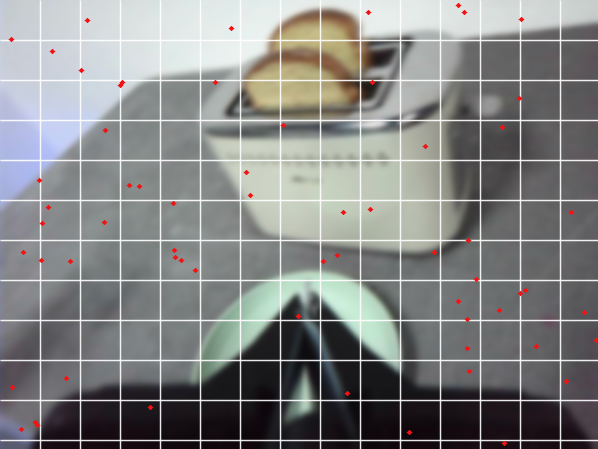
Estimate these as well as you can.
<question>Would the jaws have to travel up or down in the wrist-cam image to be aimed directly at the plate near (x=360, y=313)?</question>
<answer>Down</answer>
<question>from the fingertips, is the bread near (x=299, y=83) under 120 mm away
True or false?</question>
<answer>False</answer>
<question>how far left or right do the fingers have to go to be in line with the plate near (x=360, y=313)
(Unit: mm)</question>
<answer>Right: 54 mm</answer>
